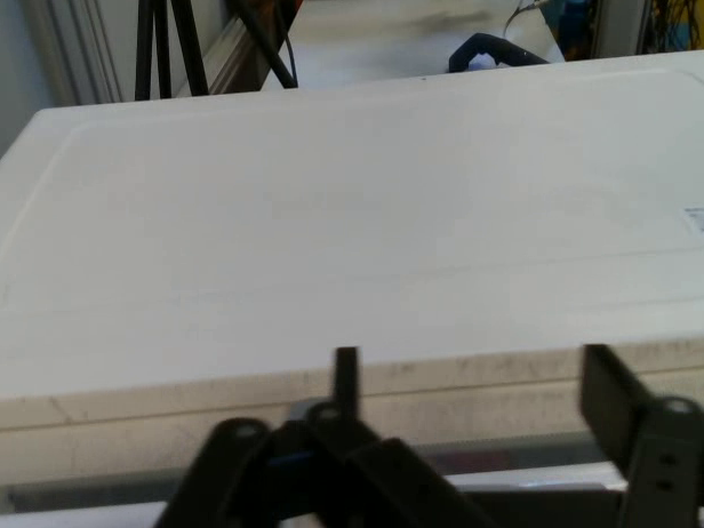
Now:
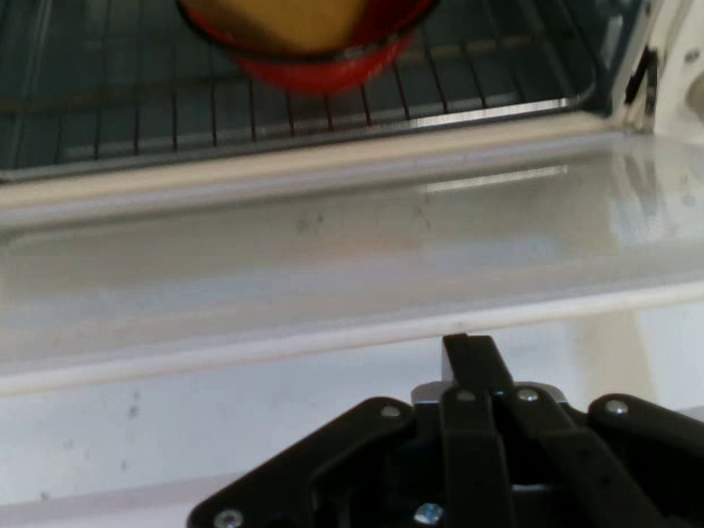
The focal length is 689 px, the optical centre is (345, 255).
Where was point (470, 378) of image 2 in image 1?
on the gripper
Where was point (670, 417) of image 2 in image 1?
on the gripper
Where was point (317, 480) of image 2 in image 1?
on the gripper
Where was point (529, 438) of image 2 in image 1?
on the gripper
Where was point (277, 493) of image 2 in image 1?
on the gripper
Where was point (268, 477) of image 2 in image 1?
on the gripper
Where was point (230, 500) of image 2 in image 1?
on the gripper
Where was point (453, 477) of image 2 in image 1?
on the gripper
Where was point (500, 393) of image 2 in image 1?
on the gripper
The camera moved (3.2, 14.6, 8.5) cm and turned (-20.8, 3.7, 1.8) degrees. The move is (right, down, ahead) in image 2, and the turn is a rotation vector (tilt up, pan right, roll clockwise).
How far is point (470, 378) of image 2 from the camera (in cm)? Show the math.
In image 1: it moves with the camera, so can't triangulate
Depth ≈ 14.7 cm
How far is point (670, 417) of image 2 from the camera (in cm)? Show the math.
In image 1: it moves with the camera, so can't triangulate
Depth ≈ 13.1 cm
